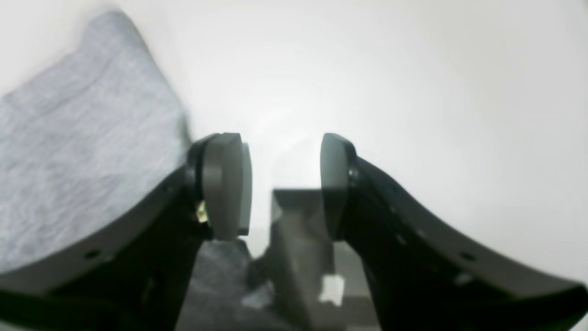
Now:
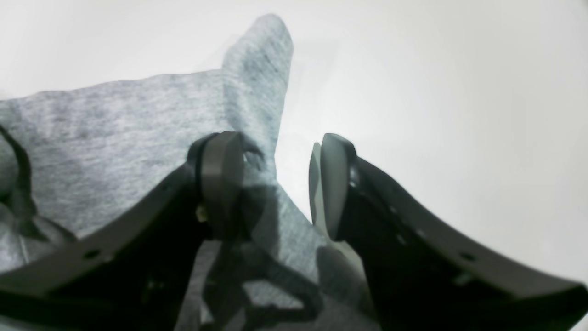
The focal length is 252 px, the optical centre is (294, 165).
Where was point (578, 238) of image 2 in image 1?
[394, 115]
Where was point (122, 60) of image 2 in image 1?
out of view
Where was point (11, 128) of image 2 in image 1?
out of view
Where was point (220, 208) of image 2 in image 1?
on the gripper
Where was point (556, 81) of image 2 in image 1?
out of view
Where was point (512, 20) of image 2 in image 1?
out of view
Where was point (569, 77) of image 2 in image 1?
out of view
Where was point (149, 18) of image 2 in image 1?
out of view
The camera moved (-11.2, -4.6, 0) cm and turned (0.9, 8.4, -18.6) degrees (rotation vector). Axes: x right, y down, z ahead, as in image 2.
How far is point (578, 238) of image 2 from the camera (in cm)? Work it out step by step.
Match in image 1: (394, 115)
Lens distortion: too large to triangulate
Depth ~ 12.7 cm
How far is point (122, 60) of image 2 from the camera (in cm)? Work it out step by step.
Match in image 1: out of view, so can't triangulate
Depth ~ 12.6 cm
